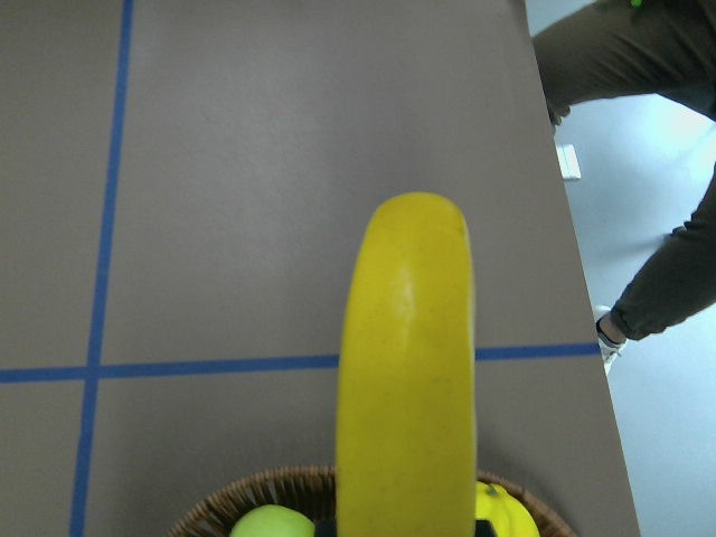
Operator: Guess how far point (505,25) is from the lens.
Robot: Roughly 53 cm.
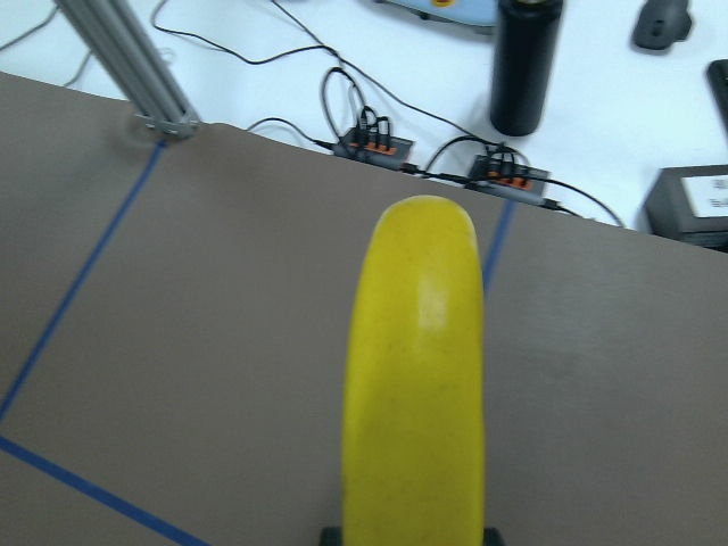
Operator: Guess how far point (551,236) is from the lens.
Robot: Roughly 50 cm.
